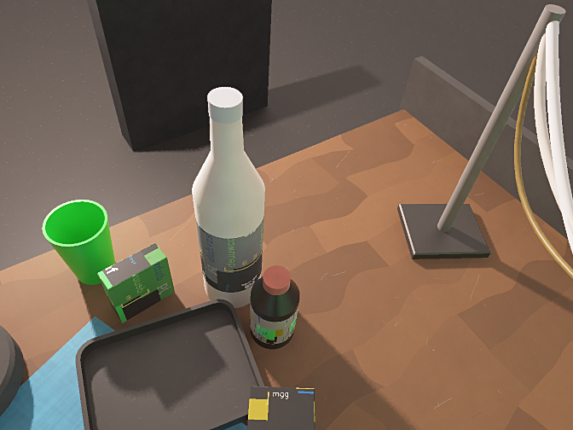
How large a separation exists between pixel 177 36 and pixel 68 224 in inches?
46.51

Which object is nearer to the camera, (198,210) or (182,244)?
(198,210)

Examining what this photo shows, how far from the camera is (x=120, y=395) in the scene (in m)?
0.520

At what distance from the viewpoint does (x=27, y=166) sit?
1.729 metres

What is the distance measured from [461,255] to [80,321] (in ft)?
1.732

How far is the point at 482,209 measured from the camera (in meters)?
0.750

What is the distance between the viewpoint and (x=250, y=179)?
18.10 inches

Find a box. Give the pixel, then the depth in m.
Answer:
[137, 281], 0.547 m

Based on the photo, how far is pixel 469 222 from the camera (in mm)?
710

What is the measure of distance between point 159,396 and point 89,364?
0.093m

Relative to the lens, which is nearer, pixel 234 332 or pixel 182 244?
pixel 234 332

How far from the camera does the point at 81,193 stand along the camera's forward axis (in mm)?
1662

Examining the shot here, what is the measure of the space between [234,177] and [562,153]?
316 millimetres

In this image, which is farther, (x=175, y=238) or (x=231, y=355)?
(x=175, y=238)

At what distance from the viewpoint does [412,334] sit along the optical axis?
0.596m

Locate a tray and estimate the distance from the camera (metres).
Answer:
(169,373), 0.539 metres

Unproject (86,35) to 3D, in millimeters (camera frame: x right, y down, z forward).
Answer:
(-1002, -900, 2342)

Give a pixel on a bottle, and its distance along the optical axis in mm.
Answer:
[274,308], 505 mm

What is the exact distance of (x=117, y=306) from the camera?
55.2 cm

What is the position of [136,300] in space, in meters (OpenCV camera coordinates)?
(-0.184, 0.105, 0.569)
